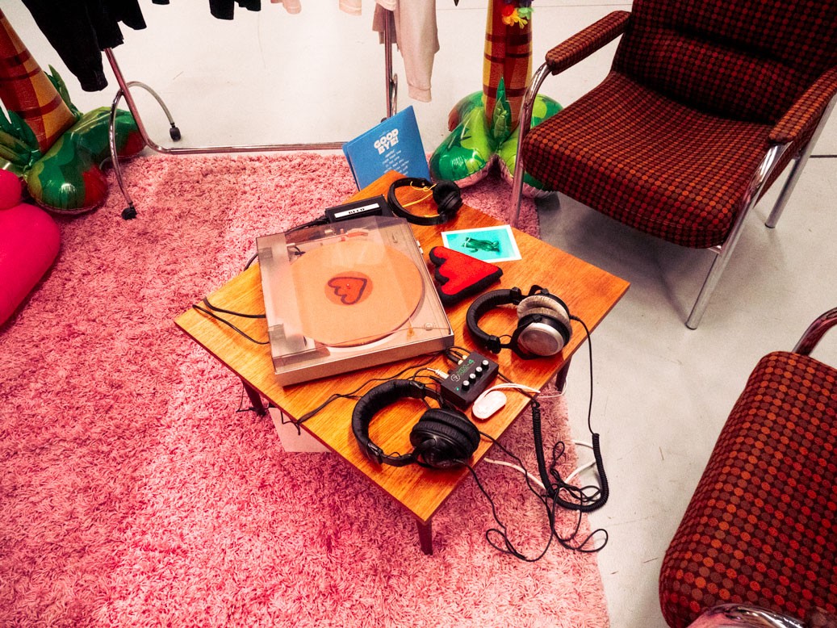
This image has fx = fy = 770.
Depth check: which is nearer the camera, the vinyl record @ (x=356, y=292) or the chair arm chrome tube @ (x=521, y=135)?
The vinyl record is nearer the lens.
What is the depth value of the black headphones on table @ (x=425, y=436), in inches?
Roughly 53 in.
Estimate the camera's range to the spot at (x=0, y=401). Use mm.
It's about 1999 mm away.
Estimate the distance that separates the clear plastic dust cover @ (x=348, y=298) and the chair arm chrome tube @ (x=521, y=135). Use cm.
The distance is about 82 cm.
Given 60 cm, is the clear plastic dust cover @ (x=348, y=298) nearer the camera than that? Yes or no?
no
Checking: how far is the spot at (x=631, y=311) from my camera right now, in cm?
The spot at (x=631, y=311) sits about 216 cm away.
